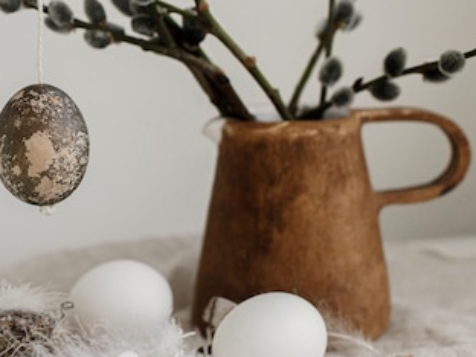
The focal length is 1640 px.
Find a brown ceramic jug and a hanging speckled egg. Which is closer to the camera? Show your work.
Brown ceramic jug: pixel (308, 215), depth ≈ 80.8 cm
Hanging speckled egg: pixel (40, 145), depth ≈ 71.0 cm
Comparison: 71.0 < 80.8
Answer: hanging speckled egg
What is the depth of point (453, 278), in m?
0.935
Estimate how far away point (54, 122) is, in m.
0.712
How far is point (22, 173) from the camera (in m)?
0.715
